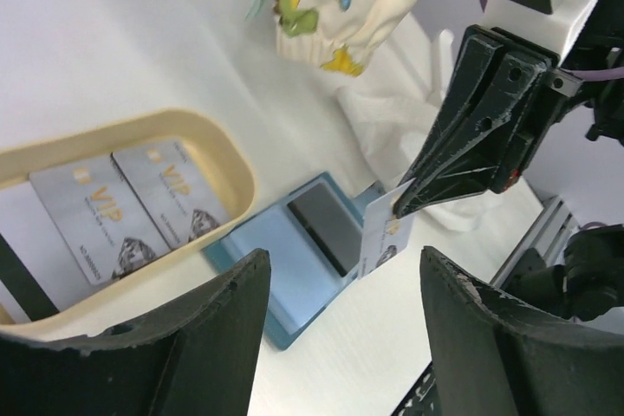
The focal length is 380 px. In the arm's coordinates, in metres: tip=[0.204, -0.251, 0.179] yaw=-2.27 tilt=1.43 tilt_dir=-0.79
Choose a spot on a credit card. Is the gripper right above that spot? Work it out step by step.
Credit card: at (165, 178)
Spot straight below the gripper: (225, 331)
Offset right in the image ≈ -0.063 m
Offset up in the image ≈ 0.109 m
Image right, in the arm's axes = (cos(yaw), sin(yaw)) = (cos(-2.27), sin(-2.27)) = (-0.644, -0.765)
Image up, in the arm's axes = (-sin(yaw), cos(yaw)) = (0.765, -0.644)
Move = offset right × image right + offset up × image up = -0.063 × (-0.644, -0.765) + 0.109 × (0.765, -0.644) = (0.124, -0.022) m
Goal = tip + move = (0.204, -0.251) + (0.124, -0.022) = (0.328, -0.273) m
Distance to move = √(0.124² + (-0.022)²) = 0.126 m
Lined up (within 0.02 m)? 0.126 ≥ 0.02, so no
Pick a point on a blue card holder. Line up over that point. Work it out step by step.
Blue card holder: at (308, 281)
Spot straight below the gripper: (225, 331)
Offset right in the image ≈ 0.066 m
Offset up in the image ≈ 0.049 m
Image right, in the arm's axes = (cos(yaw), sin(yaw)) = (cos(-2.27), sin(-2.27)) = (-0.644, -0.765)
Image up, in the arm's axes = (-sin(yaw), cos(yaw)) = (0.765, -0.644)
Move = offset right × image right + offset up × image up = 0.066 × (-0.644, -0.765) + 0.049 × (0.765, -0.644) = (-0.005, -0.082) m
Goal = tip + move = (0.204, -0.251) + (-0.005, -0.082) = (0.199, -0.333) m
Distance to move = √((-0.005)² + (-0.082)²) = 0.082 m
Lined up already (within 0.02 m)? 0.082 ≥ 0.02, so no
